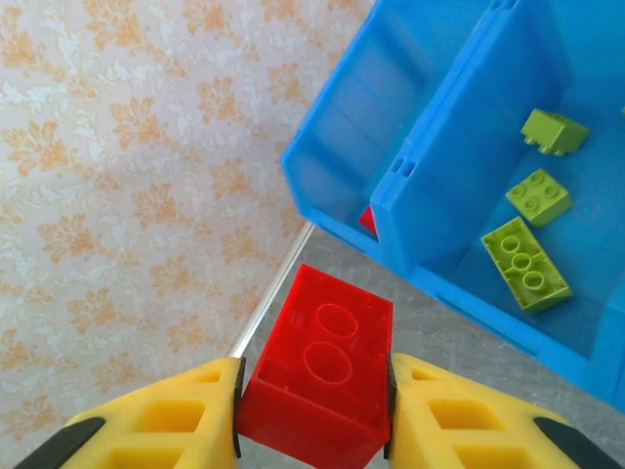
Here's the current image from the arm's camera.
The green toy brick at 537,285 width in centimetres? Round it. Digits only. 3
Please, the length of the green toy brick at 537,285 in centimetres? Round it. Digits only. 7
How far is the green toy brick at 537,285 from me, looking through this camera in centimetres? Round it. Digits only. 26
